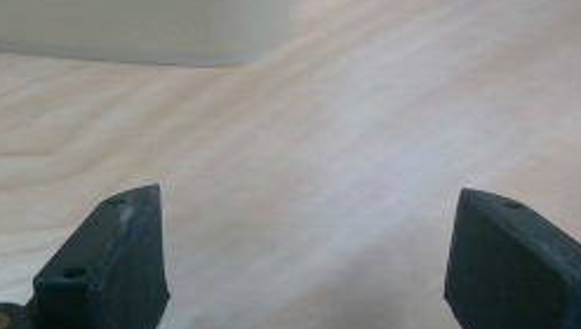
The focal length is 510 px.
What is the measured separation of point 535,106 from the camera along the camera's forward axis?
16.3cm

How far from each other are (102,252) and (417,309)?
80mm

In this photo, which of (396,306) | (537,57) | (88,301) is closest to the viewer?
(88,301)

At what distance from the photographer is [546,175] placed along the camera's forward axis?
0.486ft

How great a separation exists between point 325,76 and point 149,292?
9.9 centimetres

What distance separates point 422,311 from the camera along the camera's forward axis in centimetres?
12.3

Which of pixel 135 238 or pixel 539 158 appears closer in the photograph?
pixel 135 238

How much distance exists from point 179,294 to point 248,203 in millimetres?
31

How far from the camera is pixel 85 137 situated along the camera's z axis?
148 millimetres

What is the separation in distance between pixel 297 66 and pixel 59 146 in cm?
7.7

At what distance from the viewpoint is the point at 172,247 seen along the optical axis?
0.425 feet

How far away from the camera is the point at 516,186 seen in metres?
0.145

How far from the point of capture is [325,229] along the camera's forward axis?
0.442 feet

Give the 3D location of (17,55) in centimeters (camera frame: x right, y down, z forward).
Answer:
(-9.0, -3.6, 16.6)

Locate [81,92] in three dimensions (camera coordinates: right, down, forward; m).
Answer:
(-0.065, -0.022, 0.158)

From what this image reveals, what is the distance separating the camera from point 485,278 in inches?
3.21

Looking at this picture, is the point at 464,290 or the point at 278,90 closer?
the point at 464,290

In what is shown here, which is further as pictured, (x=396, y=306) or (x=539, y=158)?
(x=539, y=158)

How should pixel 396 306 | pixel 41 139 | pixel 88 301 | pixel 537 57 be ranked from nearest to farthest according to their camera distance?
pixel 88 301
pixel 396 306
pixel 41 139
pixel 537 57

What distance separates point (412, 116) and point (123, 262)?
10.7 cm

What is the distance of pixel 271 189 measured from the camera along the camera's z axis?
0.141m

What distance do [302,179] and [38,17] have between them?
9.4cm

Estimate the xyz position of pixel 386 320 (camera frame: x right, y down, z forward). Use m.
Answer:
(0.023, 0.038, 0.121)
